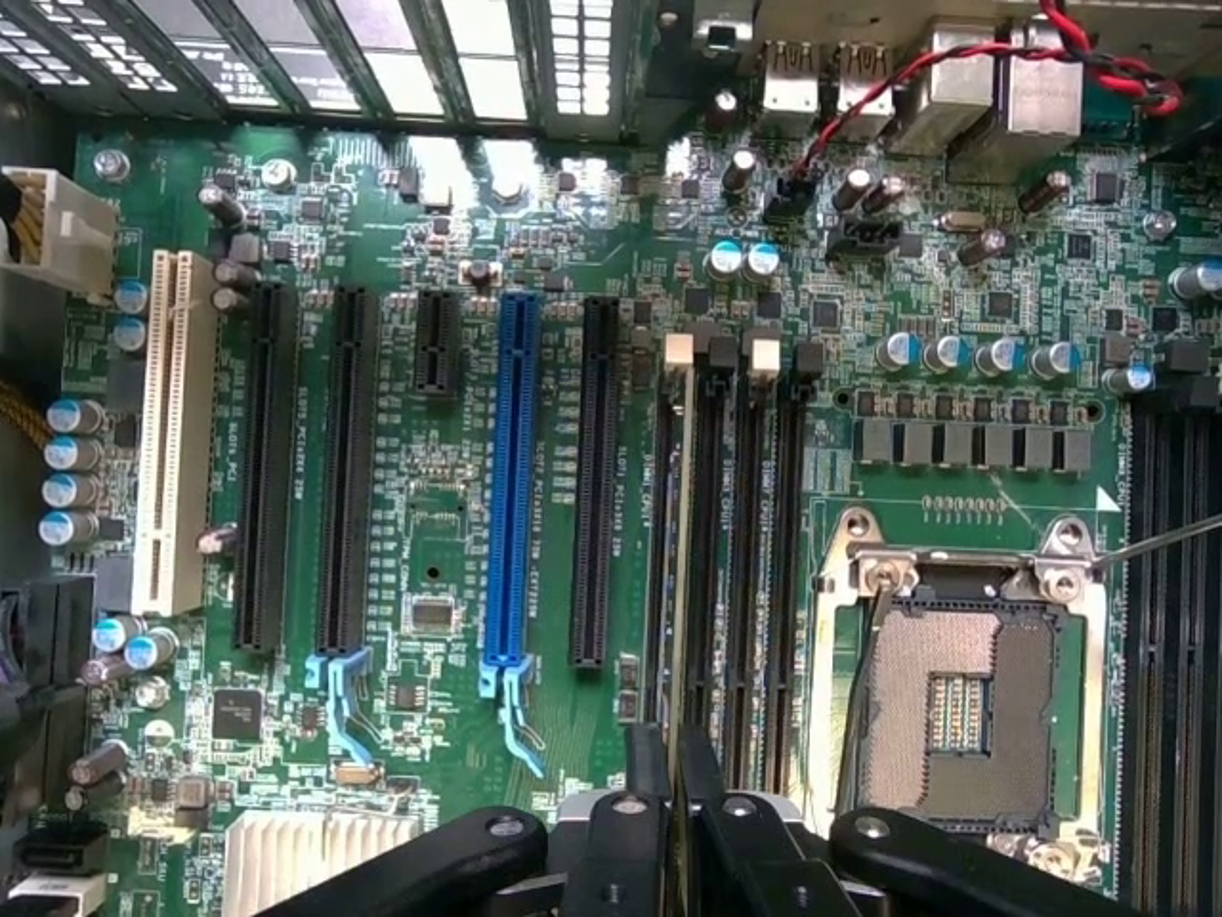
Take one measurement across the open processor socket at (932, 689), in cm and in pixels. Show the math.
Real span ≈ 7.8 cm
Opposite edges: (809, 682), (1102, 700)
Span in pixels = √((1102 - 809)² + (700 - 682)²) = 294 px
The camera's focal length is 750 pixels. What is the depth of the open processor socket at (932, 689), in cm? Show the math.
Depth = focal length × real span / span in pixels = 750 × 7.8 / 294 = 19.9 cm
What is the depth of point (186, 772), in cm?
18.7
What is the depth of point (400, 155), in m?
0.193
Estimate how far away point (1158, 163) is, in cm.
19.8
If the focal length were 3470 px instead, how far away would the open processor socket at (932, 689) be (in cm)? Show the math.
Depth = focal length × real span / span in pixels = 3470 × 7.8 / 294 = 92.1 cm
